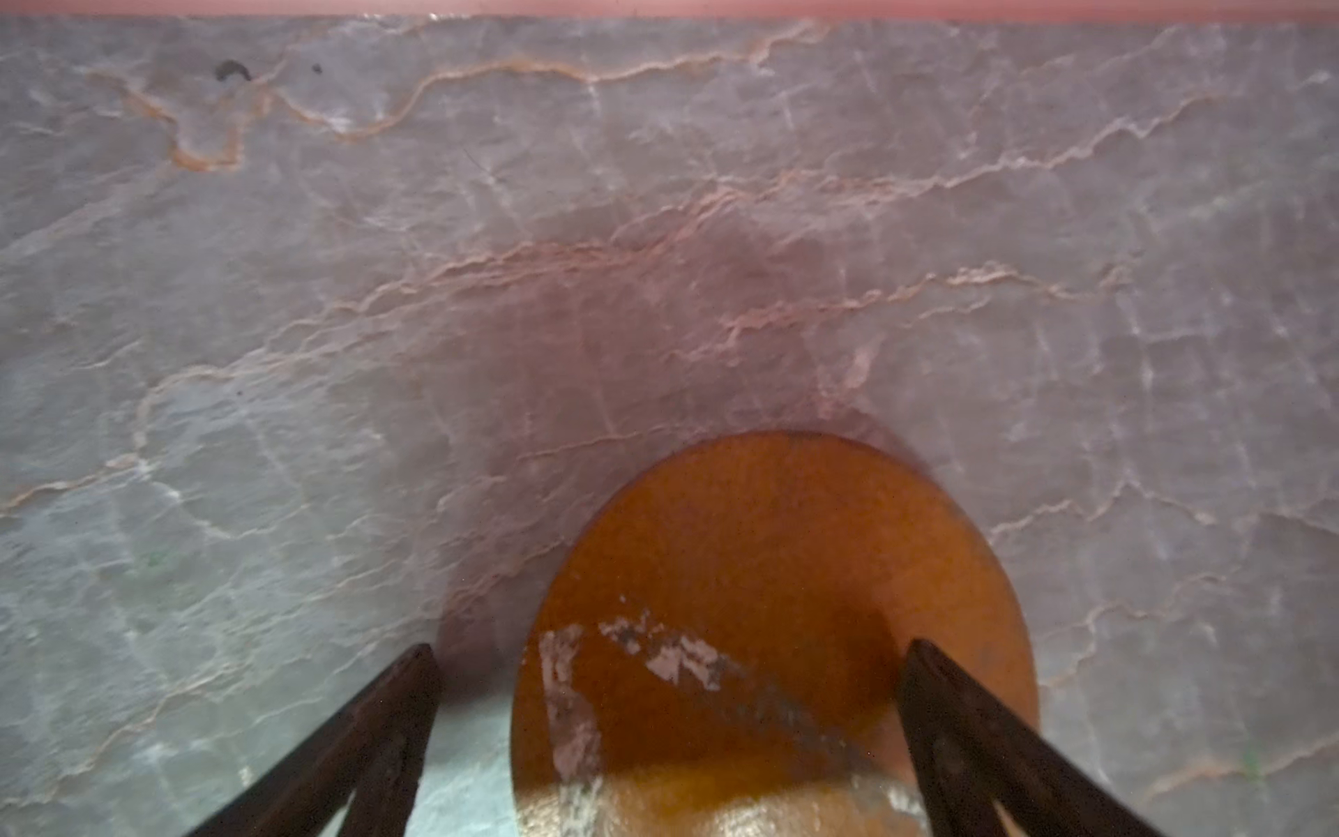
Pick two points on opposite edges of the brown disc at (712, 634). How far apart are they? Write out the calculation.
Physical size ≈ 9.9 cm
Edges: (530, 634), (1028, 634)
Size in the image = 1028 - 530 = 498 px
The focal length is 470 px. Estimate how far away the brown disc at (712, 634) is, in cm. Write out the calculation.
Distance = focal length · physical size / size in the image = 470 · 9.9 / 498 = 9.3 cm
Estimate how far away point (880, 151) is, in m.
0.12
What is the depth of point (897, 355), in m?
0.12
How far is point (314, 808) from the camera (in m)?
0.06
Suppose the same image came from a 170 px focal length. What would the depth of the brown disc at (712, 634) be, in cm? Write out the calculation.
Distance = focal length · physical size / size in the image = 170 · 9.9 / 498 = 3.4 cm
